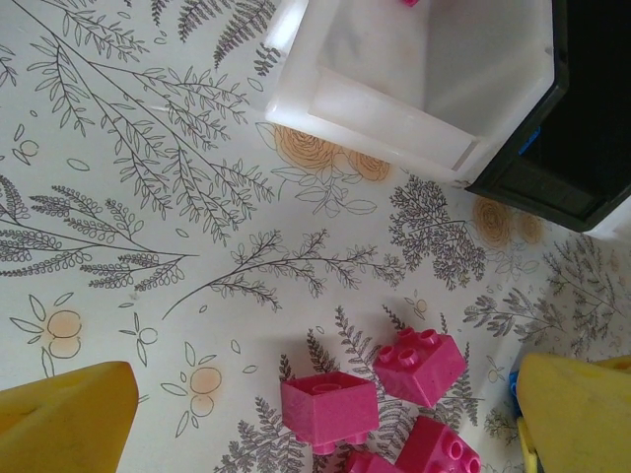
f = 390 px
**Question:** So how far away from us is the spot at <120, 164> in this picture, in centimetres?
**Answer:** The camera is 15.8cm from the spot at <120, 164>.

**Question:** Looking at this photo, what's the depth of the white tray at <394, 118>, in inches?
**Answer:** 7.0in, roughly.

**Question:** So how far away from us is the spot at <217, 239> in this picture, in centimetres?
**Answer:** It's roughly 17.2cm from the lens.

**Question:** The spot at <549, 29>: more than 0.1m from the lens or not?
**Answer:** Yes.

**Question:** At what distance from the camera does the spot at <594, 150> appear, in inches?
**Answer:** 10.0in from the camera.

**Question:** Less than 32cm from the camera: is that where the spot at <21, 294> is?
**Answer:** Yes.

